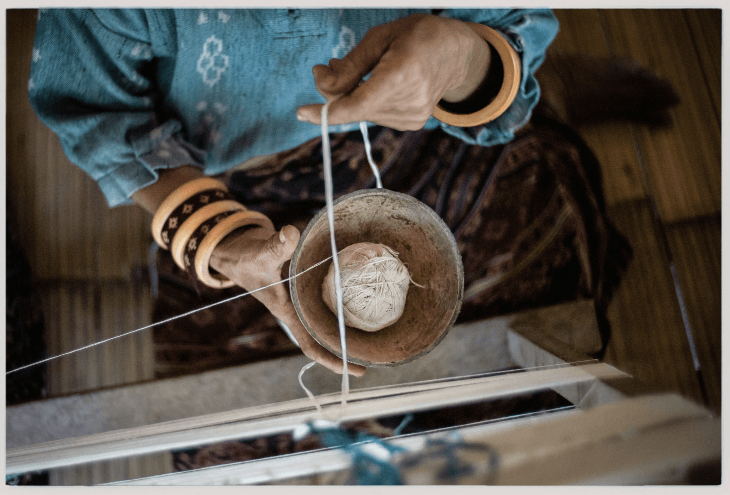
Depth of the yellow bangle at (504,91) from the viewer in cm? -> 37.7 cm
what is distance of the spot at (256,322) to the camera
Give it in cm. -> 55.7 cm
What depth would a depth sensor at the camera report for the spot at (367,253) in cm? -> 31.9 cm
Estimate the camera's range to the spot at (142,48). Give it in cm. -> 39.8 cm
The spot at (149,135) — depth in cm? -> 41.3 cm
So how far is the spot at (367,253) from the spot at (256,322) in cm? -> 28.3 cm
